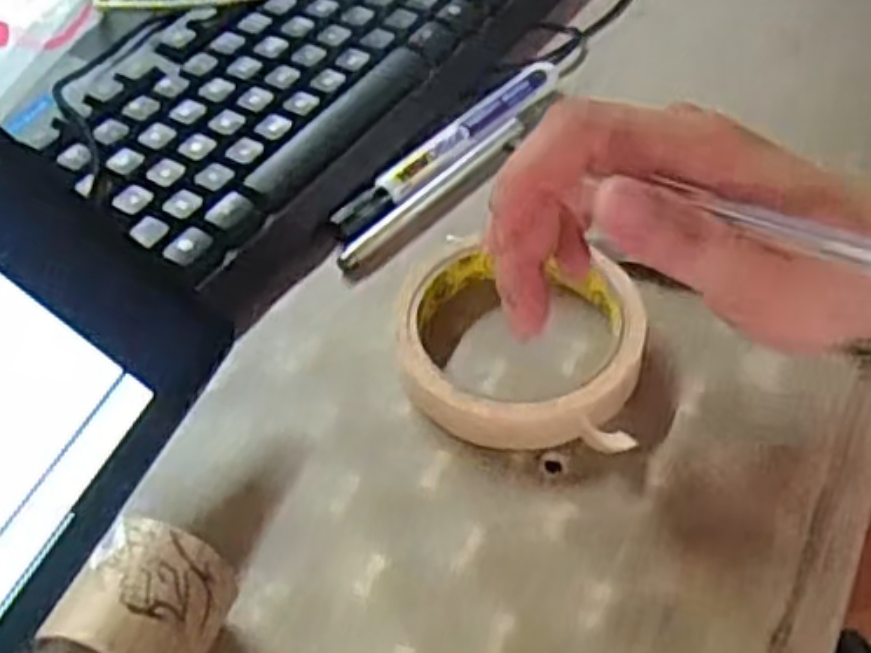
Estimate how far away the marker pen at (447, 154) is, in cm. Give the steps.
Edges: (334, 233), (555, 64)
Actual size across the view: about 12.7 cm
Size in the image = sqrt((555 - 334)^2 + (233 - 64)^2) = 278 px
Focal length: about 1040 px
Distance = focal length * actual size / size in the image = 1040 * 12.7 / 278 = 47.5 cm
